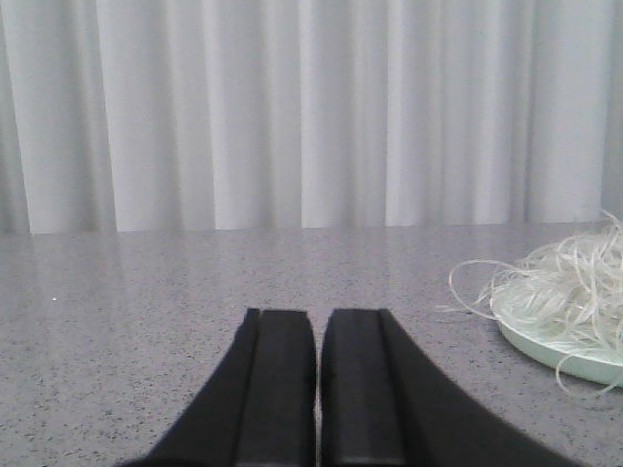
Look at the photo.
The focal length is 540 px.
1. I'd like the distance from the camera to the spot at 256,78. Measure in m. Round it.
In camera coordinates, the spot at 256,78 has a depth of 0.78 meters.
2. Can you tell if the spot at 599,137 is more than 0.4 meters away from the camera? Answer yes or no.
yes
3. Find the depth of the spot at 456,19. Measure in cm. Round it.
Along the camera's viewing axis, the spot at 456,19 is 73 centimeters out.
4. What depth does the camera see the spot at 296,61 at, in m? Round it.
From where the picture was taken, the spot at 296,61 is about 0.76 meters away.
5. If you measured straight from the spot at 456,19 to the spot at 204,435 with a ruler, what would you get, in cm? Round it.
As the crow flies, the spot at 456,19 to the spot at 204,435 is 76 centimeters.
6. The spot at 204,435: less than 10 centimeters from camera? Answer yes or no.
yes
